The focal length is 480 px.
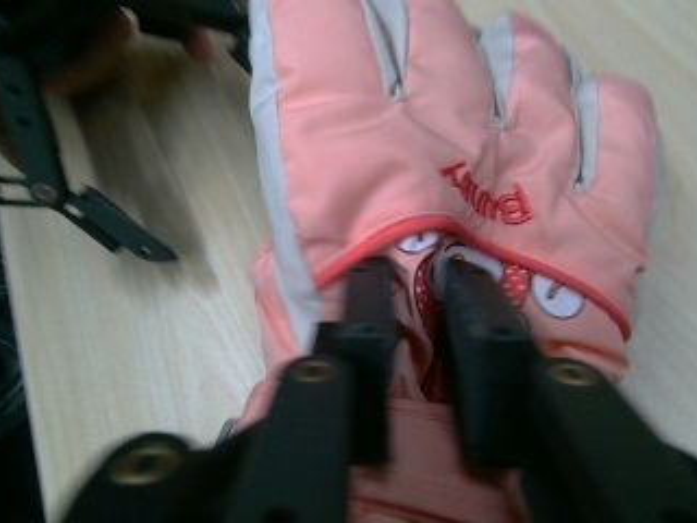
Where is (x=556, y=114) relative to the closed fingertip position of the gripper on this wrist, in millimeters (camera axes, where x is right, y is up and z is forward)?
(37, 42, 1)

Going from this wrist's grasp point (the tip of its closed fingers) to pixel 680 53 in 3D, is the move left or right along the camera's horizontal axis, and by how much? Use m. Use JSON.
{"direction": "right", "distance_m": 0.119}

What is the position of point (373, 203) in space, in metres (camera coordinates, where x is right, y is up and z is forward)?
(0.005, 0.012, 0.100)

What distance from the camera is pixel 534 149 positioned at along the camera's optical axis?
0.11 meters

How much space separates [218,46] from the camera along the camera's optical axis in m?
0.24

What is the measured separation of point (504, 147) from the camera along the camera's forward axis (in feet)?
0.36

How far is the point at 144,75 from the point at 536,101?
0.696 feet

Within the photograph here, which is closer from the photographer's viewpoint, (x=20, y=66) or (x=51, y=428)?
(x=20, y=66)

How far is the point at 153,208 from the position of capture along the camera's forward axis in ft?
0.70

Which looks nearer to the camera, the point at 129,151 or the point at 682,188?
the point at 682,188

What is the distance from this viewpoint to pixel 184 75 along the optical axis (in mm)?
243

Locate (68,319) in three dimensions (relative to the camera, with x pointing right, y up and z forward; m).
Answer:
(-0.116, -0.024, 0.200)

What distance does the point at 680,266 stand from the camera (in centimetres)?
15.2

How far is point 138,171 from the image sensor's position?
0.736 feet

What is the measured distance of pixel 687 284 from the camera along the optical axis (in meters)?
0.15

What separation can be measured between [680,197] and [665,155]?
0.02m

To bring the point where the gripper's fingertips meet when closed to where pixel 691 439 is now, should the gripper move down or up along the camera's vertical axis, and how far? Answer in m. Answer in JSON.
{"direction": "down", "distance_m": 0.045}

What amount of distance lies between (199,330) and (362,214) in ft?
0.36

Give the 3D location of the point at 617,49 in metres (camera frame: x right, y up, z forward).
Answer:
(0.111, 0.088, 0.189)

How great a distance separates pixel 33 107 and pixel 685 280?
0.728 ft

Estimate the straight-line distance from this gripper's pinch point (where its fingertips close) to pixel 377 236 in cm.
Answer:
1.9

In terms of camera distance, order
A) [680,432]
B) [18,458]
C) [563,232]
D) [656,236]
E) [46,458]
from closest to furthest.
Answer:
1. [563,232]
2. [680,432]
3. [656,236]
4. [46,458]
5. [18,458]

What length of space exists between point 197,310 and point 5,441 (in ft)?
0.54

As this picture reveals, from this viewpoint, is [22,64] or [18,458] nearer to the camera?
[22,64]

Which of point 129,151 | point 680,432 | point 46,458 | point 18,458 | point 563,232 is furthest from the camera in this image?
point 18,458

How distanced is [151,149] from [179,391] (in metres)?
0.12

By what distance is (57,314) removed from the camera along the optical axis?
0.664 feet
